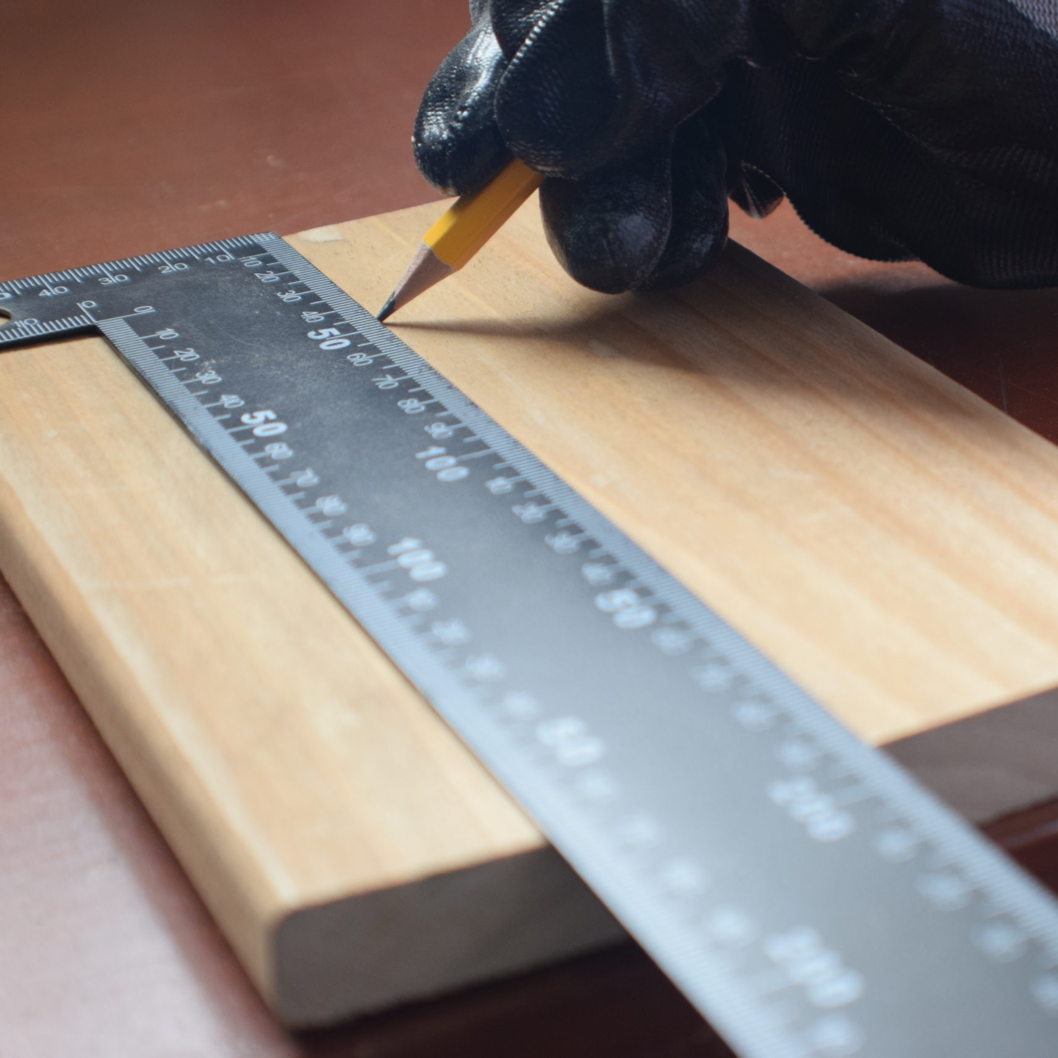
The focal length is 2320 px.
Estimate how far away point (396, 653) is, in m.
0.276
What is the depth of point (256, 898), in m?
0.251
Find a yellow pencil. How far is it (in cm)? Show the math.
Pixel: (463, 232)
Opposite edges: (379, 315), (529, 168)
Apparent size = √((529 - 379)² + (315 - 168)²) = 210 px
Real size ≈ 3.2 cm
Distance from the camera = focal length · real size / apparent size = 2320 · 3.2 / 210 = 35.4 cm
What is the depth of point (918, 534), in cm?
29.9
